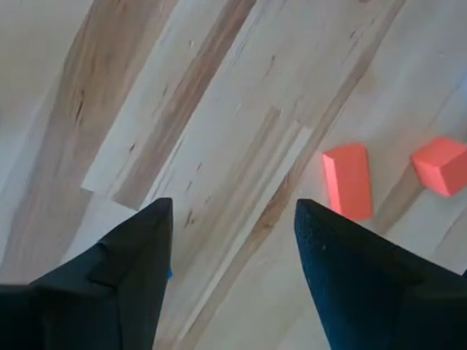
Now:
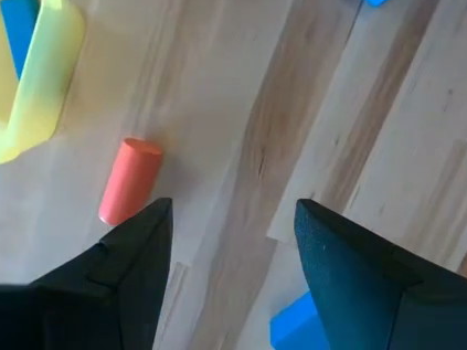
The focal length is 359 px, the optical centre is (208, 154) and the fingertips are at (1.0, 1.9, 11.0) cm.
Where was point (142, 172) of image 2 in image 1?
out of view
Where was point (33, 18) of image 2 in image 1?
out of view
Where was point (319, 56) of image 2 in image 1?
out of view
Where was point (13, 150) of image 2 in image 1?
out of view
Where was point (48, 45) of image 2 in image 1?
out of view
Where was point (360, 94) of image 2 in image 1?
[192, 45]
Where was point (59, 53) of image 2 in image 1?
out of view
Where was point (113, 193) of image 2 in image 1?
out of view
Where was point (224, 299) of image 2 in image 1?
[28, 254]
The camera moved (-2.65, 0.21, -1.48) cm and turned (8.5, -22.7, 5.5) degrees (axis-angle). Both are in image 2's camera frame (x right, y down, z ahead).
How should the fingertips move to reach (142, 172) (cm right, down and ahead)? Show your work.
In image 1: out of view, so can't triangulate
Depth ≈ 24.9 cm
Right of the camera = (x − centre x) × depth / focal length = (142 − 208) × 24.9 / 359 = -4.6 cm
Down from the camera = (y − centre y) × depth / focal length = (172 − 154) × 24.9 / 359 = 1.2 cm
Offset = (right, down, depth) − fingertips = (-4.6, 1.2, 24.9) − (1.0, 1.9, 11.0) = (-5.6, -0.7, 13.9) cm
Between the fingers? no
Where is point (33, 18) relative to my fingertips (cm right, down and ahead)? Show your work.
In image 1: out of view, so can't triangulate
Depth ≈ 25.0 cm
Right of the camera ≈ -12.3 cm
Down from the camera ≈ -9.6 cm
Offset = (right, down, depth) − fingertips = (-12.3, -9.6, 25.0) − (1.0, 1.9, 11.0) = (-13.3, -11.5, 14.0) cm
Between the fingers? no
